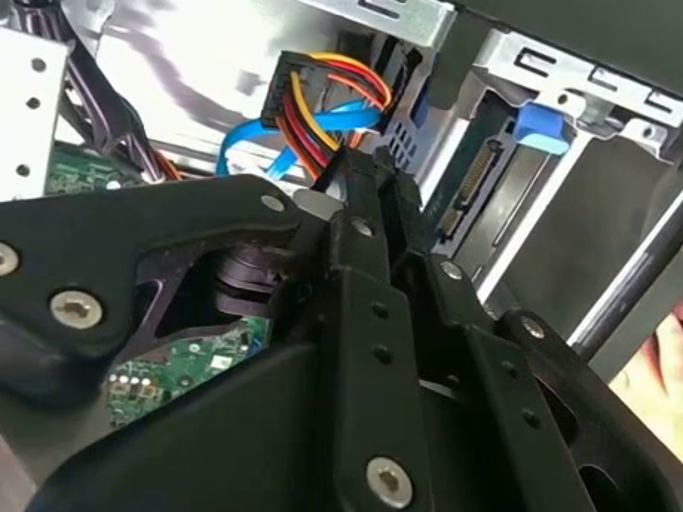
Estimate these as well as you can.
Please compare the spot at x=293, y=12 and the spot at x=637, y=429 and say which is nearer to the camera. The spot at x=637, y=429 is the nearer one.
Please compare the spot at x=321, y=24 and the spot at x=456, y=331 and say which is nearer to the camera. The spot at x=456, y=331 is the nearer one.
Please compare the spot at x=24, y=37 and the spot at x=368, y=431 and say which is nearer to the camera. The spot at x=368, y=431 is the nearer one.
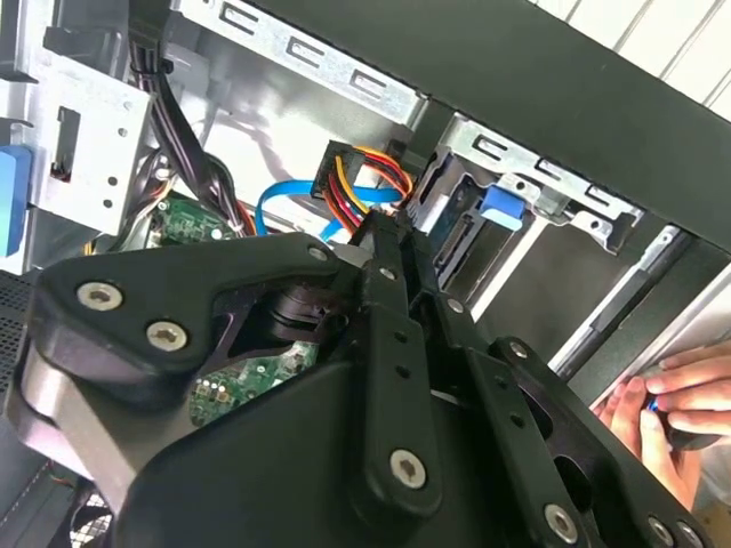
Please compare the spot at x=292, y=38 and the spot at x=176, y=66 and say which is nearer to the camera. The spot at x=292, y=38 is the nearer one.
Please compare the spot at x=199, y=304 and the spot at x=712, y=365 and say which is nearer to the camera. The spot at x=199, y=304 is the nearer one.
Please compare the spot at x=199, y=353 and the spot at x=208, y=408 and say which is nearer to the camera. The spot at x=199, y=353 is the nearer one.
